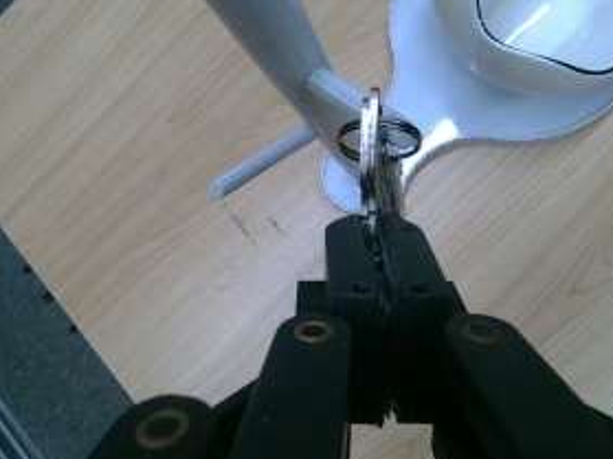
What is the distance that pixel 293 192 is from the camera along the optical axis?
1.124 ft

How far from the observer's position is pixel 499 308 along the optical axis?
1.009ft

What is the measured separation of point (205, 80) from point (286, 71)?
255mm

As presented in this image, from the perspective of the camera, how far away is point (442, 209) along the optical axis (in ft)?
1.050

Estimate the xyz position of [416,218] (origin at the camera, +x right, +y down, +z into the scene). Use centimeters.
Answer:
(7.5, -0.7, 32.4)

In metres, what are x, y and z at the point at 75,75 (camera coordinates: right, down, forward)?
(-0.185, -0.124, 0.387)

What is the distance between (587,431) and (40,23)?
469 mm

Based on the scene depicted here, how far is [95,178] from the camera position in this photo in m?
0.376

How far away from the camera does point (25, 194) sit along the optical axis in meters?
0.389

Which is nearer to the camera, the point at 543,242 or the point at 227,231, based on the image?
the point at 543,242

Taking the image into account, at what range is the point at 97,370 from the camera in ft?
3.437

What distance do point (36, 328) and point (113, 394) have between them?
0.779 ft

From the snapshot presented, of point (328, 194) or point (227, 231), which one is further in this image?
point (227, 231)

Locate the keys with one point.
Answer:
(379, 172)

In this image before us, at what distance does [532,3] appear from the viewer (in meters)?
0.304

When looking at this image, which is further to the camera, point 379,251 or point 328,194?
point 328,194

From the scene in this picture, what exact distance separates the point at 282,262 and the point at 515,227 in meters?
0.159

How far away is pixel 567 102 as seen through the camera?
0.298 m
